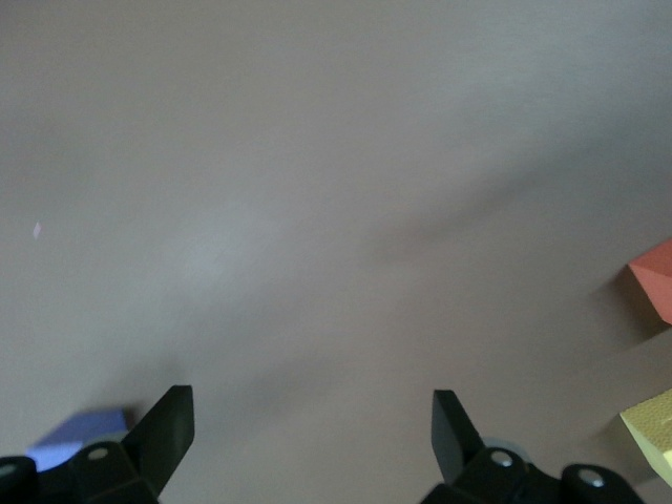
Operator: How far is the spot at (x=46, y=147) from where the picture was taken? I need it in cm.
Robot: 38
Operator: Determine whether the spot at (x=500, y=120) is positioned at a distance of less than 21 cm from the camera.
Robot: No.
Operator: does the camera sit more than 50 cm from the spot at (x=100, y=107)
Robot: No.
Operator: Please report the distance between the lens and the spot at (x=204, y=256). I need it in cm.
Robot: 39
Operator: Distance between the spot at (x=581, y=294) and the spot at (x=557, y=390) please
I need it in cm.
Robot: 9
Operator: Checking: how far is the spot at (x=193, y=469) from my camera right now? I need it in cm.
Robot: 43
